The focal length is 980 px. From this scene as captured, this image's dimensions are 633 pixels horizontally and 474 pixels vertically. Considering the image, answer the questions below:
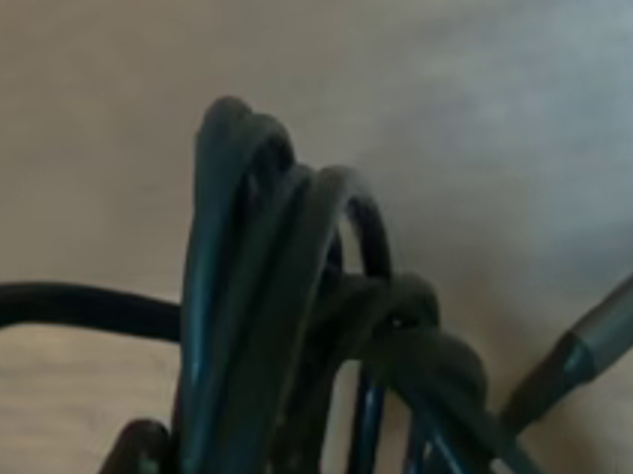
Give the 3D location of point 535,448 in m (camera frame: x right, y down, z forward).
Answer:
(0.045, 0.043, 0.212)

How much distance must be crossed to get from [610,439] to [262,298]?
0.435 ft

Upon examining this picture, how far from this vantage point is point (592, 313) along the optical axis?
20.8cm

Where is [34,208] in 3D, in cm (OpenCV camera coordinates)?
(-7.6, -0.8, 25.7)

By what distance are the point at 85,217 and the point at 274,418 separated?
0.561 feet

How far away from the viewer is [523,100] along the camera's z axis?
0.706 ft

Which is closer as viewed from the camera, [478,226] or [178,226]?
[478,226]

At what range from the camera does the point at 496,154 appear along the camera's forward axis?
0.217 metres

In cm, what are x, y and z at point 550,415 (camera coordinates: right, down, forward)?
(4.8, 3.6, 21.2)

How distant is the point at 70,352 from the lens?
9.90 inches

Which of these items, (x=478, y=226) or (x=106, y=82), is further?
(x=106, y=82)

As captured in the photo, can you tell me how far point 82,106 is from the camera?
0.831 ft

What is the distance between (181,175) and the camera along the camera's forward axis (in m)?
0.242

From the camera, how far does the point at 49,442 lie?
0.253m

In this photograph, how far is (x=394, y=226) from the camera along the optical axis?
0.224 meters

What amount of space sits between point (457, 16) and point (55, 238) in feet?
0.386

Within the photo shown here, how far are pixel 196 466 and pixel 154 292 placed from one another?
0.524 ft

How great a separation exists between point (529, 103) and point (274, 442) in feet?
0.469

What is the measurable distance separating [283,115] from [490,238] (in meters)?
0.057

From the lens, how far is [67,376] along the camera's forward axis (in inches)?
9.89
